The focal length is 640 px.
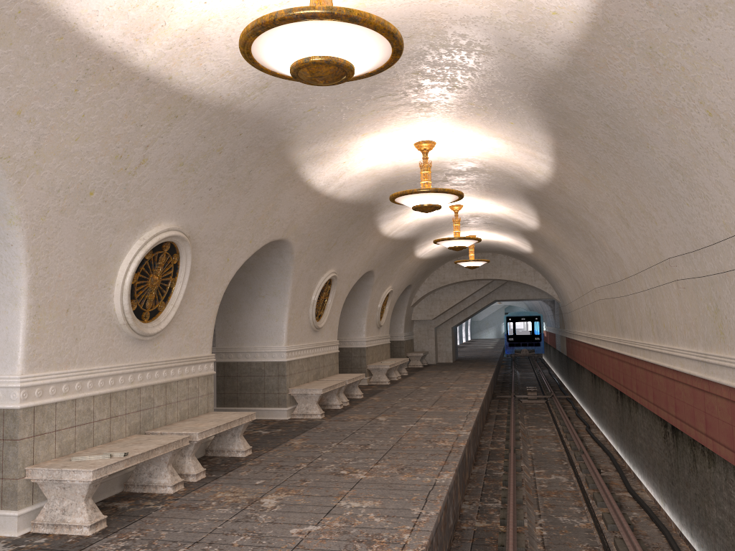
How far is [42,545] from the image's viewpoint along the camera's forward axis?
4.67 metres

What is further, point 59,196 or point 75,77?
point 59,196

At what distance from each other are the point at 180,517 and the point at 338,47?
13.0 feet

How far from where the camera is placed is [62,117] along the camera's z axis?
454 cm

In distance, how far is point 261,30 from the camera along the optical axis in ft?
11.8

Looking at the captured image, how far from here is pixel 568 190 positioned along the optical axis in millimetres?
8744

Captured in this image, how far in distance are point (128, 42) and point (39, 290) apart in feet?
6.96

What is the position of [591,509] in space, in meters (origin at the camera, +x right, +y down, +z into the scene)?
(3.22, 3.36, 9.13)

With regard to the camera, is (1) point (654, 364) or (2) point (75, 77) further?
(1) point (654, 364)

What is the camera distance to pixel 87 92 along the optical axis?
4546 millimetres

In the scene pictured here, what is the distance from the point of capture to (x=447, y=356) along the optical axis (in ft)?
82.3

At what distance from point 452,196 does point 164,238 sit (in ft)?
12.5

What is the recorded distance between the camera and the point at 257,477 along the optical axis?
664 centimetres

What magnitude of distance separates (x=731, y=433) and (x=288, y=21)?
4931 millimetres

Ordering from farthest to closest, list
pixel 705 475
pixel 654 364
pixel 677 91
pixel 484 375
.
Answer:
pixel 484 375 → pixel 654 364 → pixel 705 475 → pixel 677 91

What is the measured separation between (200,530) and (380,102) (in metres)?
4.63

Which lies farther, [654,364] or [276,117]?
[654,364]

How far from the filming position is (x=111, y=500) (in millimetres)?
5875

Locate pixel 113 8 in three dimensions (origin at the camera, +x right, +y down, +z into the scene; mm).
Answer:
(-1630, -1713, 4089)

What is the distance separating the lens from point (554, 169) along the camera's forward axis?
8209mm

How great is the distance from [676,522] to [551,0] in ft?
22.1

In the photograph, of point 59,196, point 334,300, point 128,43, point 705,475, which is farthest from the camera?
point 334,300

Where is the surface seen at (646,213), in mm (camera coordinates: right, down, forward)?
(2882, -642, 6579)
